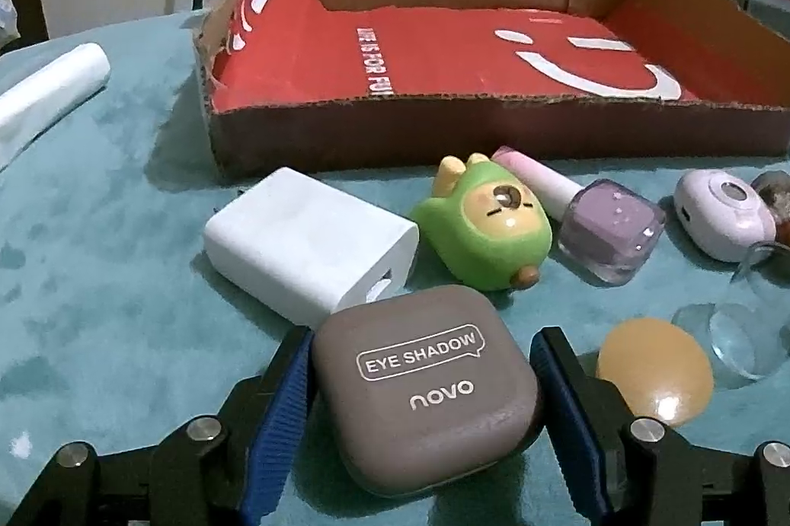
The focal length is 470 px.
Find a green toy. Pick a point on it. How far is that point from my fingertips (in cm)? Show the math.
Where the fingertips would meet: pixel (421, 339), depth ≈ 13.1 cm
Green toy: pixel (488, 227), depth ≈ 14.2 cm
Ahead = object depth - fingertip depth = 14.2 - 13.1 = 1.1 cm
Right of the fingertips ≈ 2.0 cm
Down from the fingertips ≈ -3.2 cm
Straight-line distance = √(ahead² + right² + down²) = √(1.1² + 2.0² + (-3.2)²) = 3.9 cm
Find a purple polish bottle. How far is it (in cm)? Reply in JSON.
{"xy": [610, 231], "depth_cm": 16.0}
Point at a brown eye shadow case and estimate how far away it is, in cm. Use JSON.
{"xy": [427, 387], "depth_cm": 9.7}
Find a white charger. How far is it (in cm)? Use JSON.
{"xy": [309, 246], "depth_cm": 13.6}
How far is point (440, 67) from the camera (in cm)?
29.3
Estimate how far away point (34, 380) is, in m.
0.109
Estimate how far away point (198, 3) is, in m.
1.027
